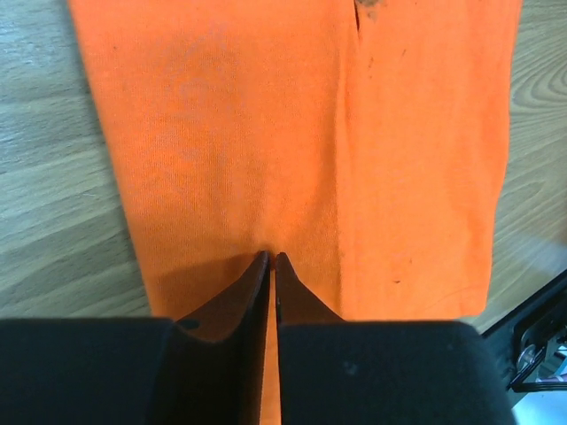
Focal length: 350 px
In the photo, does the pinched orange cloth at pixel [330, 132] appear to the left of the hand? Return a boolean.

false

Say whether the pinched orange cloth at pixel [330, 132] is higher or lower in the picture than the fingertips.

higher

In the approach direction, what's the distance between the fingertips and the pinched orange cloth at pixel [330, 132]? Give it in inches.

2 in

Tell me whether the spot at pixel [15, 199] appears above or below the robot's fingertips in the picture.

above

